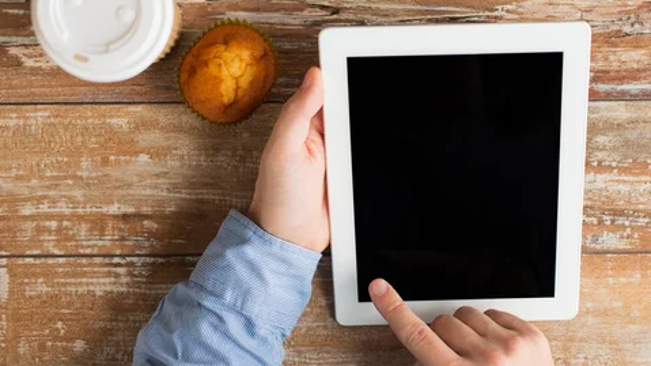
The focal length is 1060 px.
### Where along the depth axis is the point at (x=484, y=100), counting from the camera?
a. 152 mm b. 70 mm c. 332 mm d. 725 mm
d. 725 mm

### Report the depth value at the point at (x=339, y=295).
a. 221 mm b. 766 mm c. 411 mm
b. 766 mm

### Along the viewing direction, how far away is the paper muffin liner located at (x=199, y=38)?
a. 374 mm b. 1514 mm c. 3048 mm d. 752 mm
d. 752 mm

